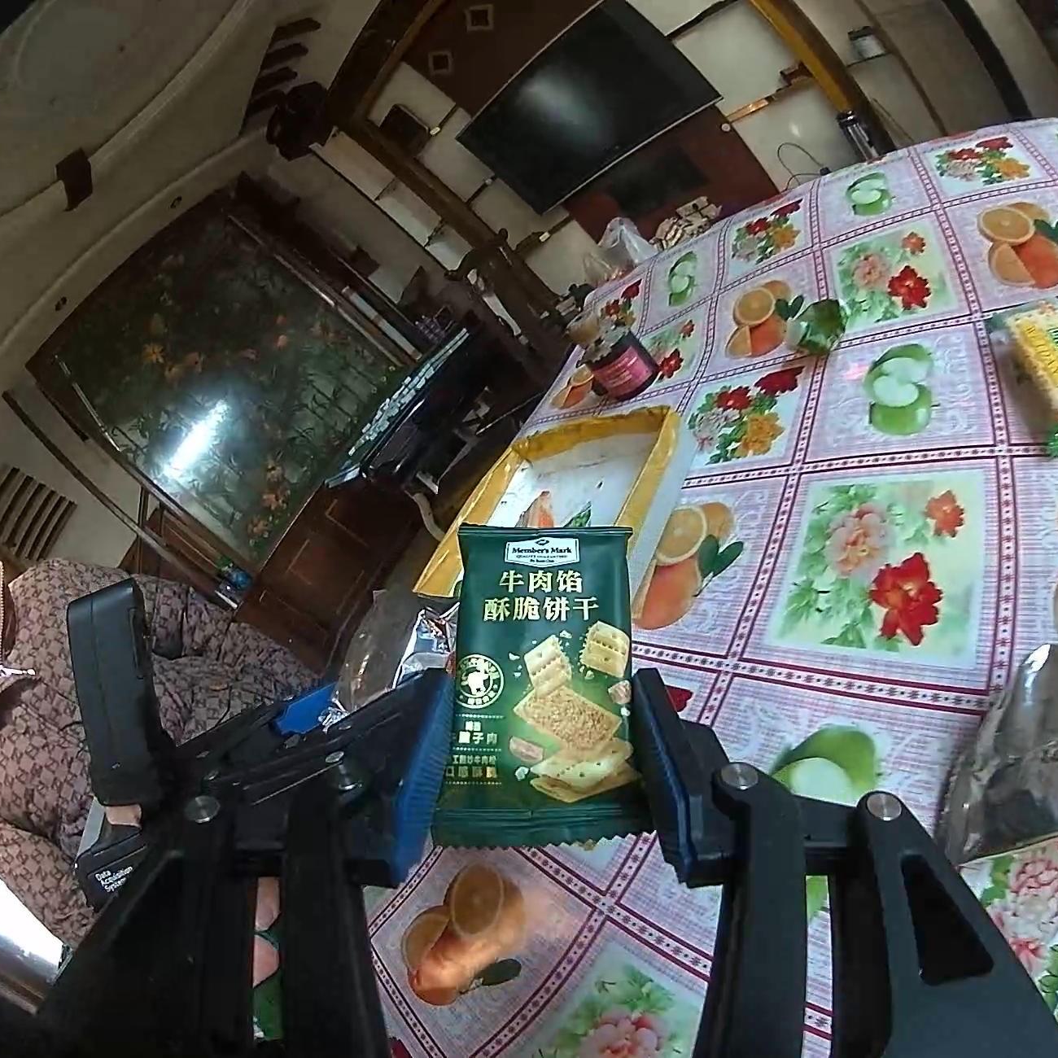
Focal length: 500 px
(1) How wide is the slippery green biscuit packet at (x=539, y=766) where the fingers would close on it?
Solution: I'd estimate 40 millimetres.
